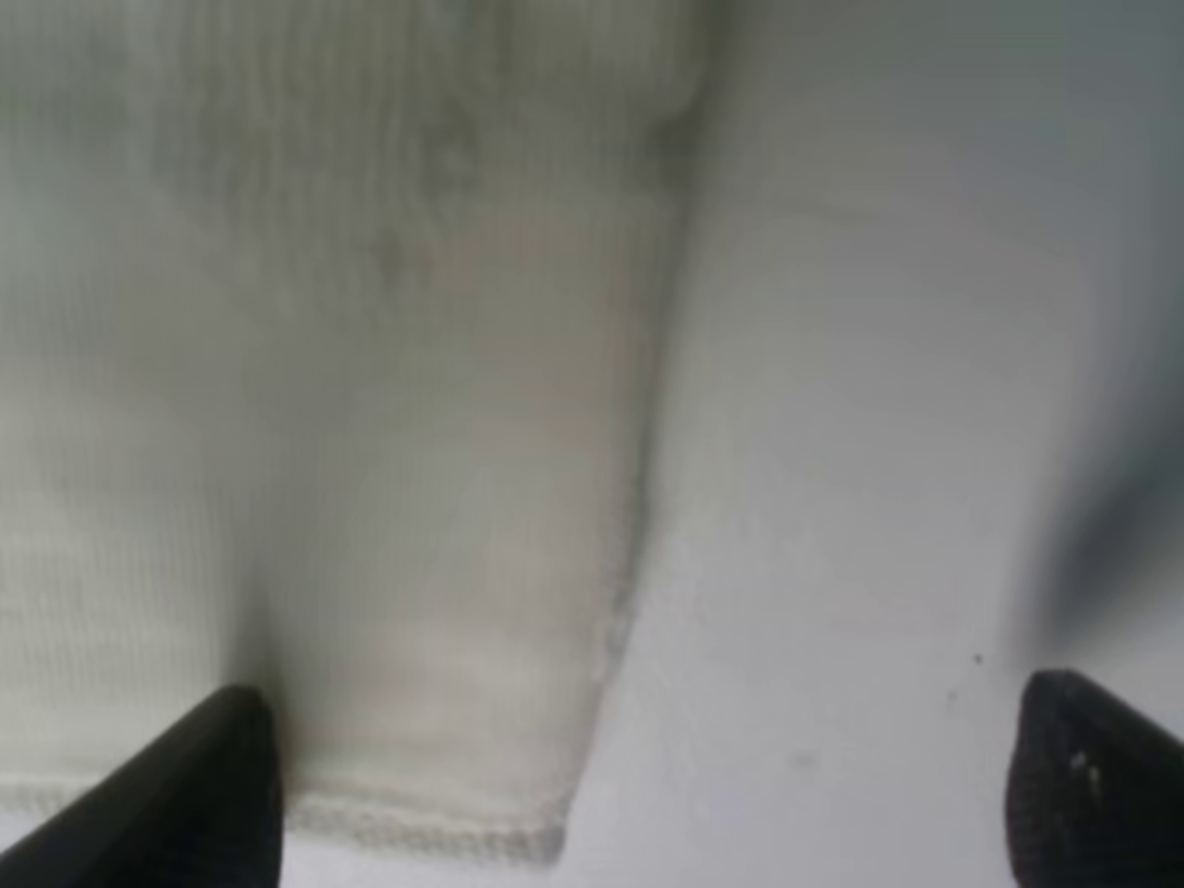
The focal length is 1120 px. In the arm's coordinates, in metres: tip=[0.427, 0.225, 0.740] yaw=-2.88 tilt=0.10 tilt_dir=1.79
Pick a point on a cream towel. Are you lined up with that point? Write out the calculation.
Cream towel: pixel (370, 463)
Spot straight below the gripper: (631, 670)
Offset right in the image ≈ -0.026 m
Offset up in the image ≈ 0.033 m
Image right, in the arm's axes = (cos(yaw), sin(yaw)) = (cos(-2.88), sin(-2.88)) = (-0.966, -0.259)
Image up, in the arm's axes = (-sin(yaw), cos(yaw)) = (0.259, -0.966)
Move = offset right × image right + offset up × image up = -0.026 × (-0.966, -0.259) + 0.033 × (0.259, -0.966) = (0.034, -0.025) m
New position = tip + move = (0.427, 0.225) + (0.034, -0.025) = (0.461, 0.200) m
Length of the move = √(0.034² + (-0.025)²) = 0.042 m
Lined up (within 0.02 m)? 0.042 ≥ 0.02, so no
